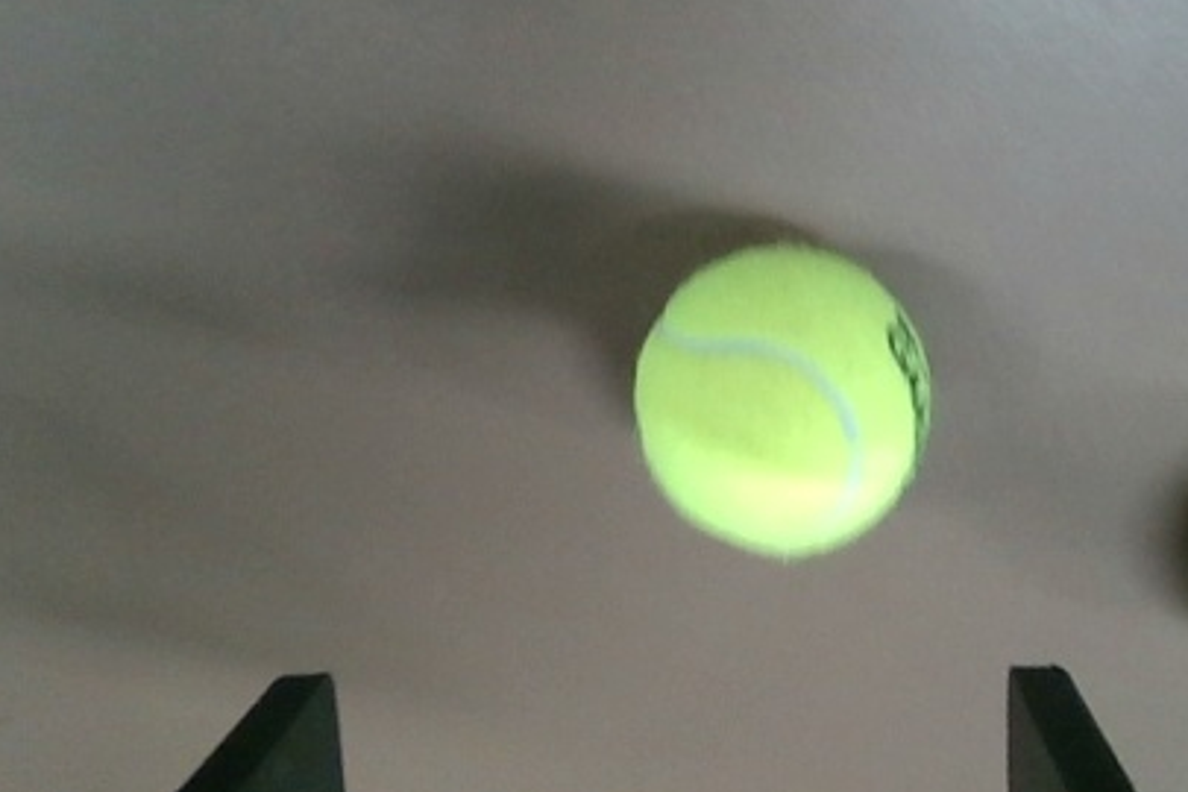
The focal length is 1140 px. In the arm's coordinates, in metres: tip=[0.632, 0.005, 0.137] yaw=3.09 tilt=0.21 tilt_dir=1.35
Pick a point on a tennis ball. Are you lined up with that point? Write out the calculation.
Tennis ball: at (784, 376)
Going straight down, the gripper lands at: (707, 443)
Gap right in the picture ≈ 0.016 m
Gap up in the picture ≈ 0.015 m
Picture right, in the arm's axes = (cos(yaw), sin(yaw)) = (cos(3.09), sin(3.09)) = (-0.999, 0.052)
Picture up, in the arm's axes = (-sin(yaw), cos(yaw)) = (-0.052, -0.999)
Move = gap right * picture right + gap up * picture up = 0.016 * (-0.999, 0.052) + 0.015 * (-0.052, -0.999) = (-0.017, -0.014) m
Goal = tip + move = (0.632, 0.005) + (-0.017, -0.014) = (0.615, -0.009) m
Length of the move = sqrt((-0.017)^2 + (-0.014)^2) = 0.022 m
Lined up (within 0.02 m)? 0.022 >= 0.02, so no
